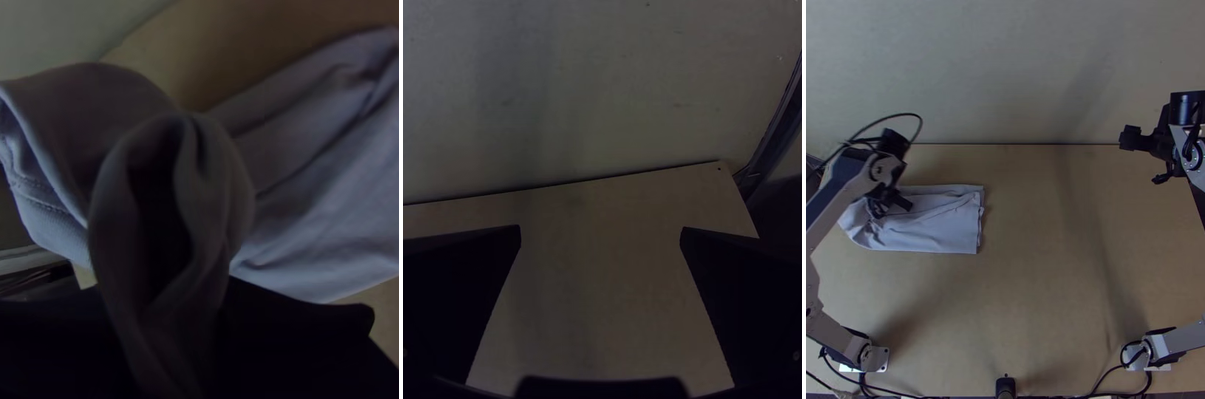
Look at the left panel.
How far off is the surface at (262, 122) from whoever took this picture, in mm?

Approximately 242 mm.

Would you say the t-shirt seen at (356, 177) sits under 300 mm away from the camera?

Yes.

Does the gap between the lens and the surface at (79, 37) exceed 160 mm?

Yes.

